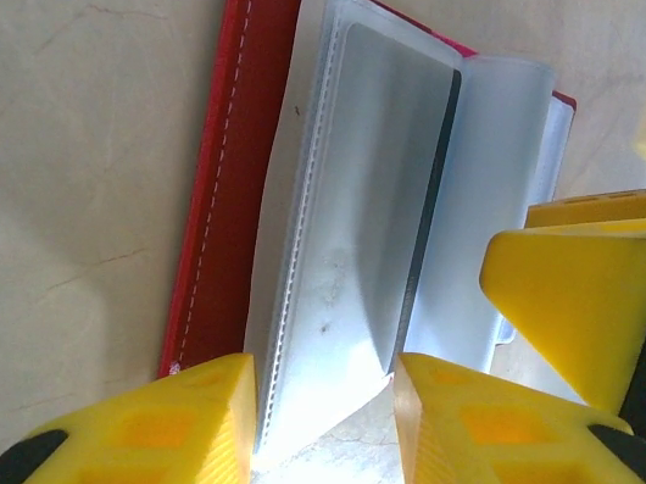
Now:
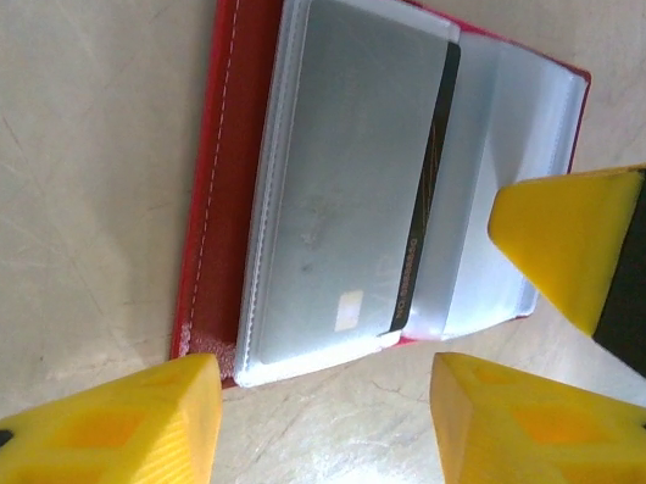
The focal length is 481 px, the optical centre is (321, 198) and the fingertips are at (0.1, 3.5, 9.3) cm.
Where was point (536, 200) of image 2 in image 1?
[541, 254]
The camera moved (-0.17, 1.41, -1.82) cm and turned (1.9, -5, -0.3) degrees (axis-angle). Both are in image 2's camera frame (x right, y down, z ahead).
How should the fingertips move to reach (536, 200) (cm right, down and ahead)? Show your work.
Same point in image 1: (541, 254)
Lens distortion: small
With the camera's turn undone = (541, 254) rotated by (-1.9, 5, 0.3) degrees = (595, 275)
Disparity in y = 275 - 200 = 75 px
Pixels from centre = 275 - 198 = 77 px
Depth = (focal length * move down - pixels from centre * move ahead) / disparity = (481 * 1.41 - 77 * (-1.82)) / 75 = (678.21 - (-140.14)) / 75 = 818.35 / 75 = 10.9 cm
Right of the camera = (x - centre x) * depth / focal length = (536 - 321) * 10.9 / 481 = 4.9 cm
Down from the camera = (y - centre y) * depth / focal length = (200 - 198) * 10.9 / 481 = 0.0 cm
From the fingertips = (right, down, depth) - fingertips = (4.9, 0.0, 10.9) - (0.1, 3.5, 9.3) = (4.8, -3.5, 1.6) cm
Would the fingertips close on that exact spot? no
